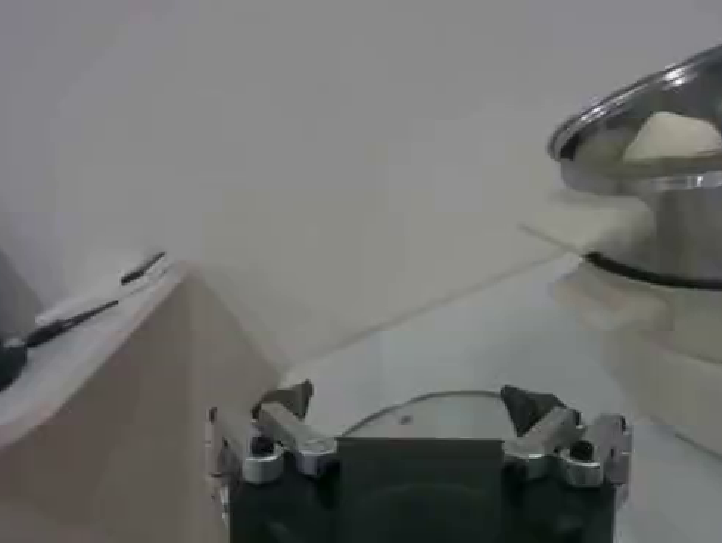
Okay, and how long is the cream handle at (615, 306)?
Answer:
7.9 centimetres
